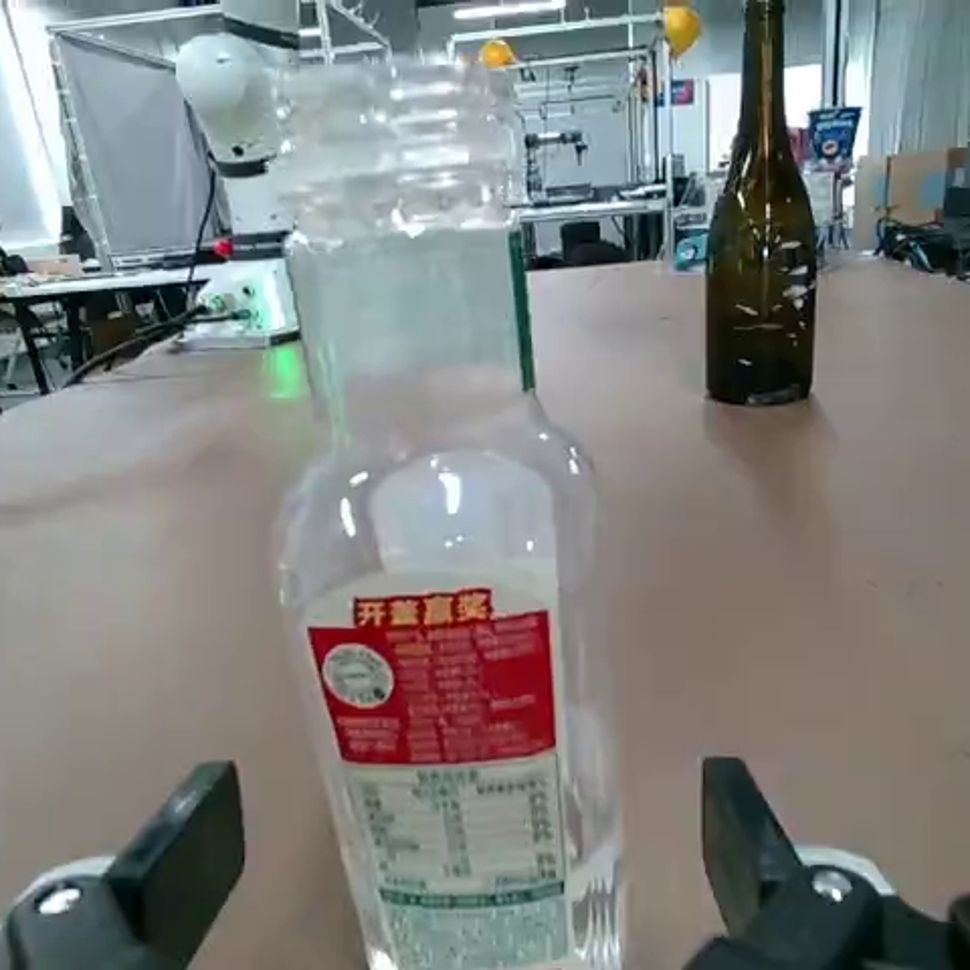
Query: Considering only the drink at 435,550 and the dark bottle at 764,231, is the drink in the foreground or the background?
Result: the foreground
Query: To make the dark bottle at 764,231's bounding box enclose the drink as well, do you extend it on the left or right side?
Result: left
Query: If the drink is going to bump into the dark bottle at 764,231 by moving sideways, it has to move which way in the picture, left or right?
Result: right
